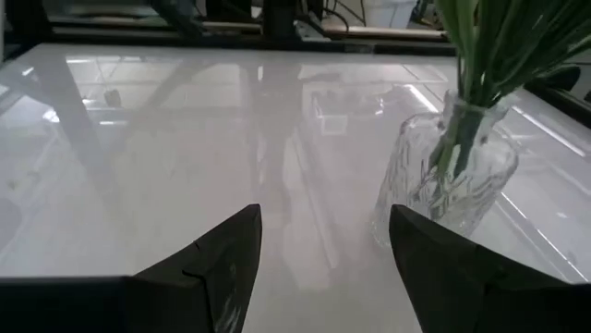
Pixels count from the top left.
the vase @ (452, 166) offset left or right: right by 67 millimetres
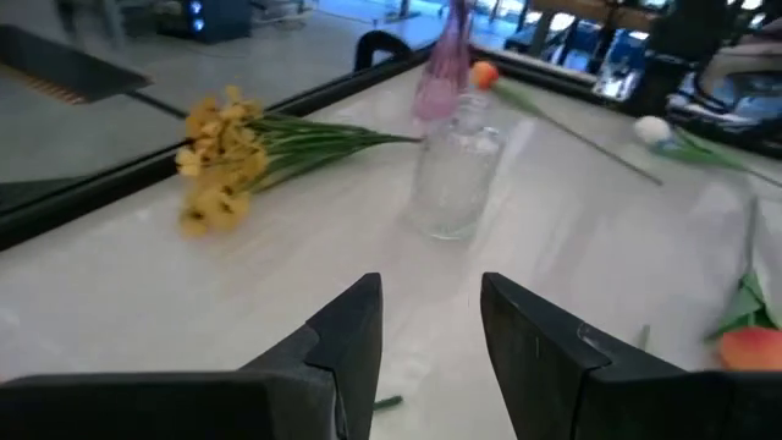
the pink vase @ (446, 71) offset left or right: right by 51 millimetres
